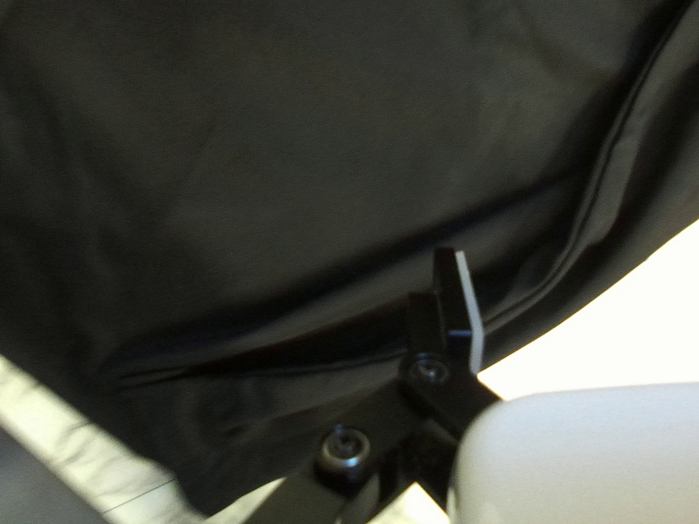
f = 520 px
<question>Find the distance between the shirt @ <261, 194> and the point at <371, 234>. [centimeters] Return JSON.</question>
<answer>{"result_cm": 5.8}</answer>
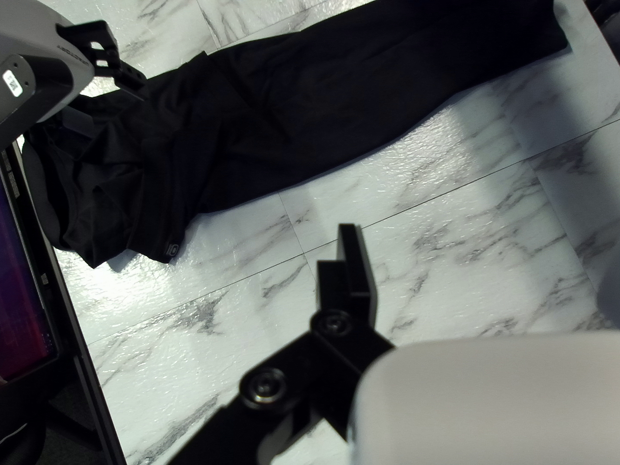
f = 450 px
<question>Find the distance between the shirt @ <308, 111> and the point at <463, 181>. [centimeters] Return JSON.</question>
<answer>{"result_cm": 21.7}</answer>
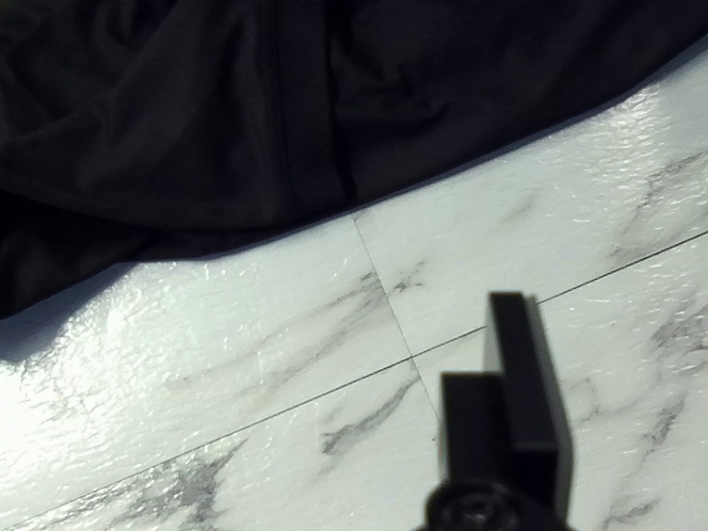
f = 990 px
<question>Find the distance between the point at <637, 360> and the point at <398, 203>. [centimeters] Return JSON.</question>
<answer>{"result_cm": 16.7}</answer>
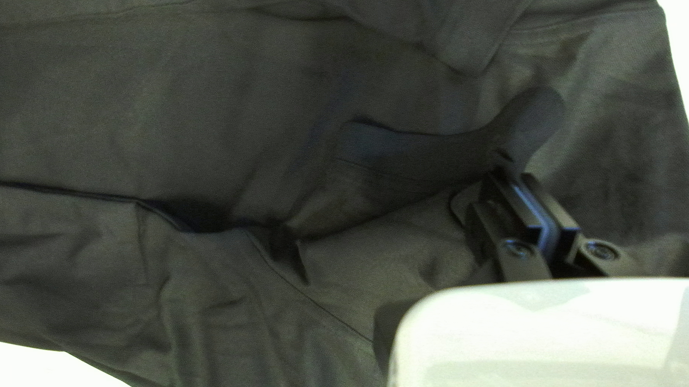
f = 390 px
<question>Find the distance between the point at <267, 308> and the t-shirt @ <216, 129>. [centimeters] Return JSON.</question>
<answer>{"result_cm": 12.5}</answer>
